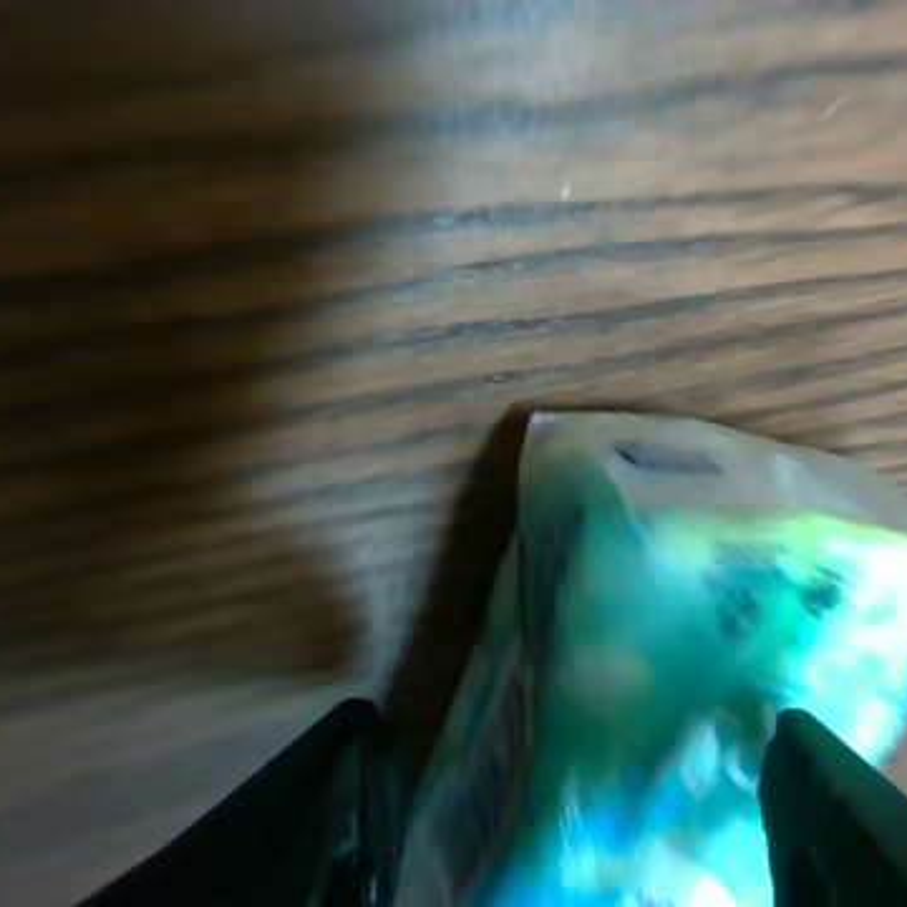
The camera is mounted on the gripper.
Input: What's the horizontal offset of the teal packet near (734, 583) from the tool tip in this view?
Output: right: 1.8 centimetres
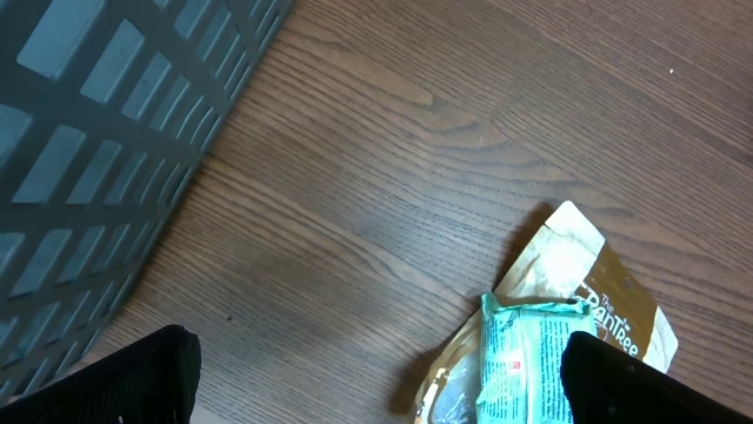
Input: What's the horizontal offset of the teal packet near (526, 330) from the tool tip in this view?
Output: right: 9.8 centimetres
